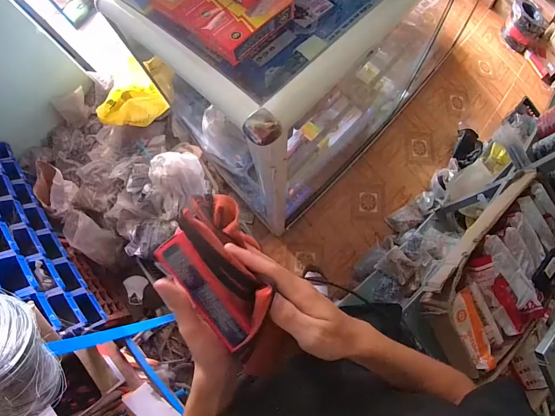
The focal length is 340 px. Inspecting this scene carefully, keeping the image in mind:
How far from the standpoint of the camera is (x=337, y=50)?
0.375 m

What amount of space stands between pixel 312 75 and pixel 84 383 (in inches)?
33.45

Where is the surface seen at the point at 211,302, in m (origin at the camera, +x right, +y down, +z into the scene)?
(-0.061, 0.091, 0.312)

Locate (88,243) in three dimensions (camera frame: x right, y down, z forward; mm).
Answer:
(-791, 160, 1269)

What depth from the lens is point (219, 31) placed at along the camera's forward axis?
34.3 centimetres

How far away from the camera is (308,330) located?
0.911 feet

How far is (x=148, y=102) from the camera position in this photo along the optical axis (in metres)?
1.354

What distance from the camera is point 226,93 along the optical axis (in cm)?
36.6

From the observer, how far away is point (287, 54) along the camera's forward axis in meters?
0.511

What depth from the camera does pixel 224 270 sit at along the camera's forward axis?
0.275 metres

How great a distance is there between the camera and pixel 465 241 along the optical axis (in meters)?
0.657

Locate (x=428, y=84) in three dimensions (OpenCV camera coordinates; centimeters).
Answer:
(84.6, -62.9, 160.4)

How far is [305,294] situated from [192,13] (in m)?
0.339

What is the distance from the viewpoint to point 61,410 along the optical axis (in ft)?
2.124
